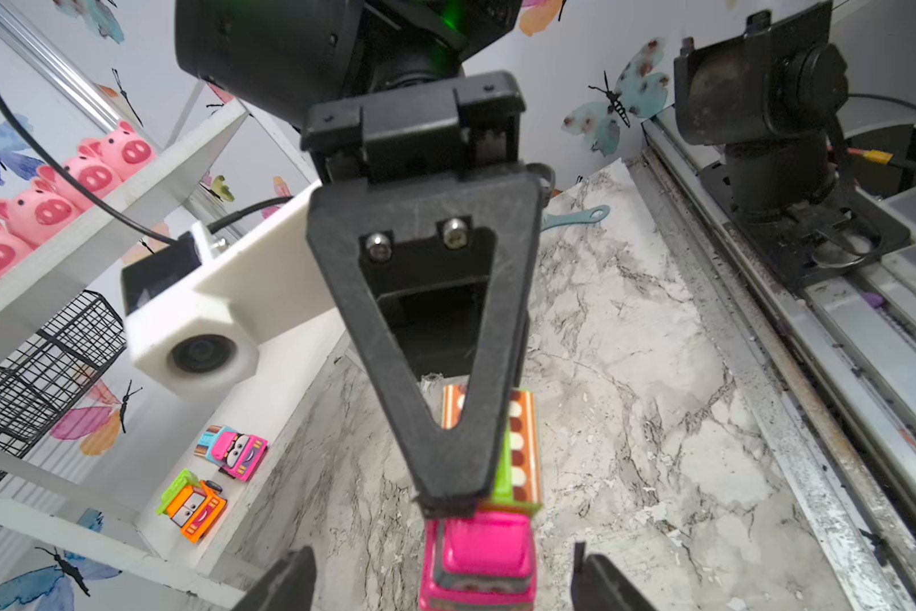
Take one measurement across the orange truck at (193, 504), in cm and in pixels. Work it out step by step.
Real size: about 4.0 cm
Edges: (171, 486), (214, 521)
Size in pixels = sqrt((214 - 171)^2 + (521 - 486)^2) = 55 px
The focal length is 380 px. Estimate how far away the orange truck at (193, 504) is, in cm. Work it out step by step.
Depth = focal length * real size / size in pixels = 380 * 4.0 / 55 = 27.6 cm
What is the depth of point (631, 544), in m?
0.258
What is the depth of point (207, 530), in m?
0.271
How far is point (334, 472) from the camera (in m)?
0.513
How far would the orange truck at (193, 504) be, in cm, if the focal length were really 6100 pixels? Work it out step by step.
Depth = focal length * real size / size in pixels = 6100 * 4.0 / 55 = 443.6 cm
